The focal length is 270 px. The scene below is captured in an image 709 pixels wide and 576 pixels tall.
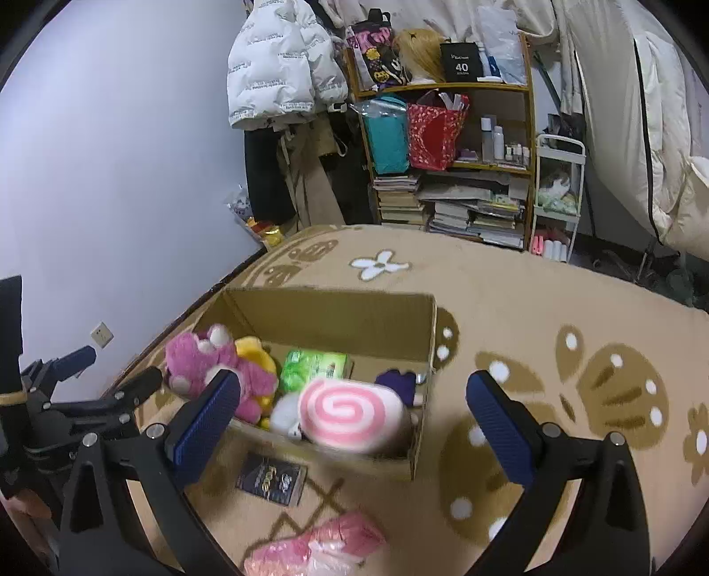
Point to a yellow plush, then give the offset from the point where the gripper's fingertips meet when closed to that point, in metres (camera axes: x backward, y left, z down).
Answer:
[255, 355], offset (-0.170, 0.116, 0.035)

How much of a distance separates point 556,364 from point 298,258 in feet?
1.689

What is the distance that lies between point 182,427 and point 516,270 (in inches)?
18.87

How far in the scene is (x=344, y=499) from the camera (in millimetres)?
207

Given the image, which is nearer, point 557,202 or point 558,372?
point 558,372

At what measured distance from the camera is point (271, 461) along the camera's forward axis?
0.749ft

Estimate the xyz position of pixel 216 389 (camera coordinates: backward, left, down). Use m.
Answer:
(-0.088, 0.050, 0.035)

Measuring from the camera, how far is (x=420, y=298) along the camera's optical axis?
235mm

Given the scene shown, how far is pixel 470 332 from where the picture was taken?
0.325 meters

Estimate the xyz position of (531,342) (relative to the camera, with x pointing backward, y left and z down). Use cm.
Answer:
(-29.1, -22.5, 6.2)

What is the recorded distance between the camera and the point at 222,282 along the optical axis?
1284mm

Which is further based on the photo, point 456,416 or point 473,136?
point 473,136

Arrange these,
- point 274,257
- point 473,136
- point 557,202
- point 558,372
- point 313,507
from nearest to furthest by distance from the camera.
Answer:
point 313,507 < point 558,372 < point 274,257 < point 557,202 < point 473,136

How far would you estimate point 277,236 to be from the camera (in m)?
1.241

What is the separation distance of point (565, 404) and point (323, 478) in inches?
10.70

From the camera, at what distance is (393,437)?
15.7 centimetres

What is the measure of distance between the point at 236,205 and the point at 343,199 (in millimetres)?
499

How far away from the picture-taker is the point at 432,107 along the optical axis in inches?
29.66
